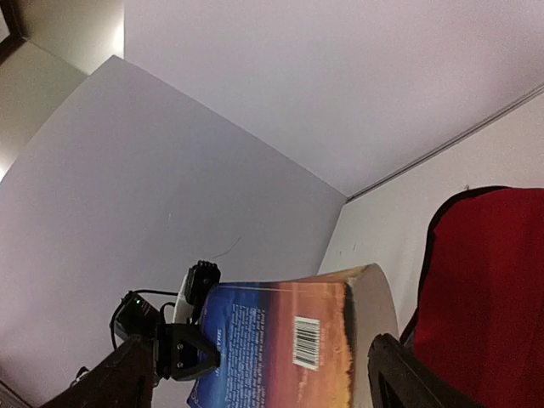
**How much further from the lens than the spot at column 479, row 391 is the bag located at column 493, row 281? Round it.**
~2 inches

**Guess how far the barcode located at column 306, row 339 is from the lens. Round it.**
~7 inches

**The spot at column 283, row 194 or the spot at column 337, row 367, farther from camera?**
the spot at column 283, row 194

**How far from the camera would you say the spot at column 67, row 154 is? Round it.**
~28 inches

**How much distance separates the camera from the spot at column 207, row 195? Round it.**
~33 inches

